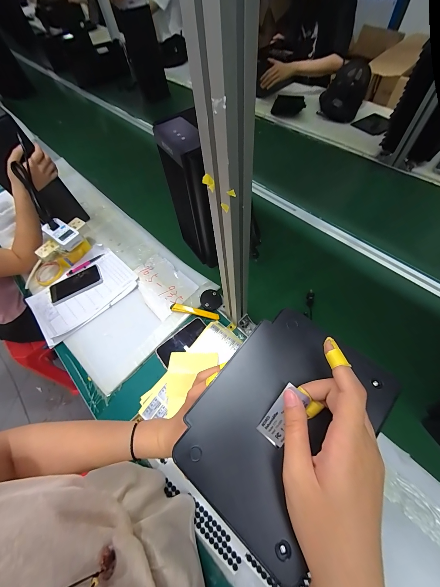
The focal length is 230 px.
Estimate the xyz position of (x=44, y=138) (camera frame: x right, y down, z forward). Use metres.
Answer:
(-1.307, -1.155, 1.745)

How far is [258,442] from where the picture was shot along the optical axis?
0.706ft

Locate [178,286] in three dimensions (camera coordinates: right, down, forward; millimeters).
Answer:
(-124, -20, 706)

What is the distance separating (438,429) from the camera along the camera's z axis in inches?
18.79

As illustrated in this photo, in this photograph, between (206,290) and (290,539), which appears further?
(206,290)

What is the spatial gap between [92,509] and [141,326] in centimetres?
44.7

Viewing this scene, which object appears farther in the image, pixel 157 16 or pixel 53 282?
pixel 157 16

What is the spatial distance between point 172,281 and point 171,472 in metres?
0.471

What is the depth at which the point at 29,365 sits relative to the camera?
100.2 centimetres

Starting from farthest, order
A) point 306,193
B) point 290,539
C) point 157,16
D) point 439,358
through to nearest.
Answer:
point 157,16
point 306,193
point 439,358
point 290,539

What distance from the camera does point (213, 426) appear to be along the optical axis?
224 millimetres

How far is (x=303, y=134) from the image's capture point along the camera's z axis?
1.052m

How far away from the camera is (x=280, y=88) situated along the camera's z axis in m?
1.267

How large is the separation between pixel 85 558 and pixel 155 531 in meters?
0.159

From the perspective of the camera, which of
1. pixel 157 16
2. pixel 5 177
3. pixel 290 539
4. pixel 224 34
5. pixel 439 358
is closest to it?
pixel 224 34

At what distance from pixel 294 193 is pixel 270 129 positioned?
0.309 metres

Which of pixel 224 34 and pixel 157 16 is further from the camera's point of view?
pixel 157 16

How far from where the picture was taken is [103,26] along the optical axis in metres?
1.768

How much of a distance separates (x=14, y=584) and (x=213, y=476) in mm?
147

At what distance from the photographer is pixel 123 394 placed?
586 mm

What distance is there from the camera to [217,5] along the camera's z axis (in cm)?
14.6

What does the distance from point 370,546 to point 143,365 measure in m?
0.544

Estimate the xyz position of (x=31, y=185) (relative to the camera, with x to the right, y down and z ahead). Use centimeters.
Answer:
(-53.5, -30.6, 66.6)
